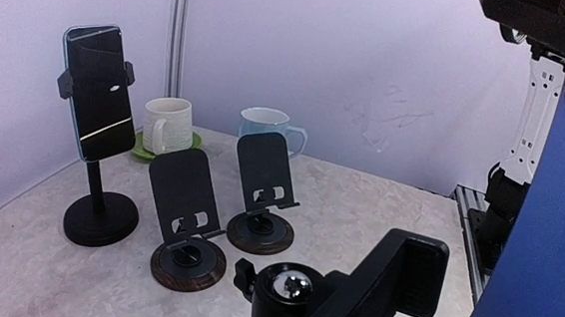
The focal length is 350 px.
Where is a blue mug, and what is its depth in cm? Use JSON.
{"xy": [258, 119], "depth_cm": 59.2}
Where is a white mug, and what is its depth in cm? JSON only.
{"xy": [170, 116], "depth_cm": 57.2}
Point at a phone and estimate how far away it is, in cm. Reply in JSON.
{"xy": [94, 53], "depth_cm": 28.8}
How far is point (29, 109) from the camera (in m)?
0.42
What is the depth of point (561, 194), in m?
0.08
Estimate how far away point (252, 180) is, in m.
0.43
